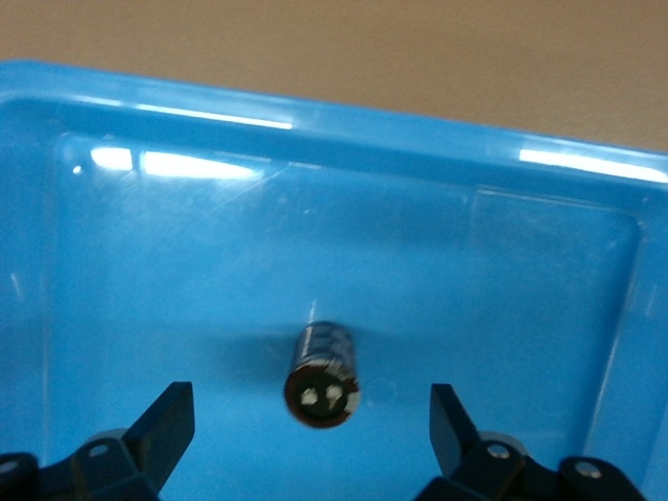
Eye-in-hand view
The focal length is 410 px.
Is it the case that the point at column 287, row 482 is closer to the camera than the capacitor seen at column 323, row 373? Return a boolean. false
